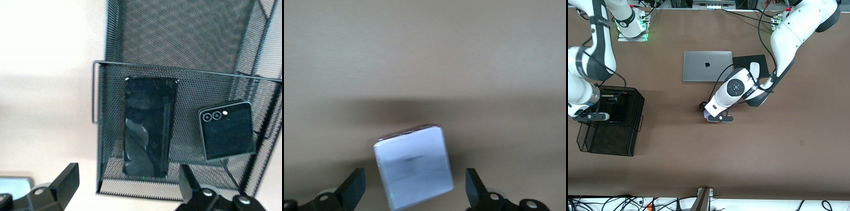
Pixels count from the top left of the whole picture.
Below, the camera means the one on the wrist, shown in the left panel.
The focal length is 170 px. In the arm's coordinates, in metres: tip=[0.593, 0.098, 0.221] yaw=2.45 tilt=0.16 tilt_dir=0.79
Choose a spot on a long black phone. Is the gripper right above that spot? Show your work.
Long black phone: at (149, 127)
Where the gripper would land: (134, 129)
Offset right in the image ~ 0.022 m
Offset up in the image ~ 0.004 m
Image right, in the arm's axes = (cos(yaw), sin(yaw)) = (cos(2.45), sin(2.45)) = (-0.770, 0.638)
Image up, in the arm's axes = (-sin(yaw), cos(yaw)) = (-0.638, -0.770)
Move = offset right * image right + offset up * image up = 0.022 * (-0.770, 0.638) + 0.004 * (-0.638, -0.770) = (-0.019, 0.011) m
Goal = tip + move = (0.593, 0.098) + (-0.019, 0.011) = (0.574, 0.109) m
Distance to move = sqrt((-0.019)**2 + 0.011**2) = 0.022 m
Lined up (within 0.02 m)? 0.022 >= 0.02, so no
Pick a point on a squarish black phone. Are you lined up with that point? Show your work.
Squarish black phone: at (229, 130)
Where the gripper would land: (134, 129)
Offset right in the image ~ 0.133 m
Offset up in the image ~ 0.005 m
Image right, in the arm's axes = (cos(yaw), sin(yaw)) = (cos(2.45), sin(2.45)) = (-0.770, 0.638)
Image up, in the arm's axes = (-sin(yaw), cos(yaw)) = (-0.638, -0.770)
Move = offset right * image right + offset up * image up = 0.133 * (-0.770, 0.638) + 0.005 * (-0.638, -0.770) = (-0.106, 0.081) m
Goal = tip + move = (0.593, 0.098) + (-0.106, 0.081) = (0.487, 0.179) m
Distance to move = sqrt((-0.106)**2 + 0.081**2) = 0.133 m
Lined up (within 0.02 m)? 0.133 >= 0.02, so no
